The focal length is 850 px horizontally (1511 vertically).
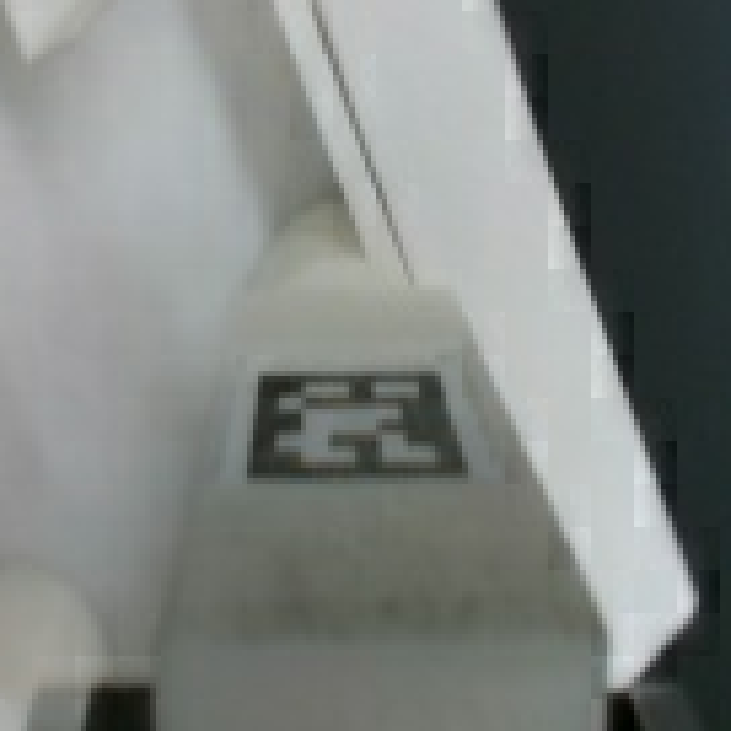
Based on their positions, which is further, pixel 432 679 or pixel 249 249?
pixel 249 249

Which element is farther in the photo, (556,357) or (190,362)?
(190,362)

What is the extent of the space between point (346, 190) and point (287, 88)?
0.028 m

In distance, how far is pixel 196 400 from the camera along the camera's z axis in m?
0.150

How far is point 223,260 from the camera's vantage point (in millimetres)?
147

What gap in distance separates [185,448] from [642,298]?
82 millimetres

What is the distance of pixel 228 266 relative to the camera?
0.147 metres

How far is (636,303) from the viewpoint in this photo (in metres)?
0.154

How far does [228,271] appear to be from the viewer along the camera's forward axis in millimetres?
147

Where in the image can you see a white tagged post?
(362,518)

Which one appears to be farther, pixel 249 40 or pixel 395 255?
pixel 249 40

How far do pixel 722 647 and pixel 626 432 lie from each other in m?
0.053

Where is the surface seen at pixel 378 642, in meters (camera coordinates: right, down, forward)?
(0.001, 0.011, 0.063)

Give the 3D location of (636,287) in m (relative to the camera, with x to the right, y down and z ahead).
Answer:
(0.047, -0.008, 0.153)

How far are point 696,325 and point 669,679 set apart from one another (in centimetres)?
3.9

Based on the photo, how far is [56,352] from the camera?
148 mm

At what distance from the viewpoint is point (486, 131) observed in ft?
0.384

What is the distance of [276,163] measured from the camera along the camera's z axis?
0.144 m
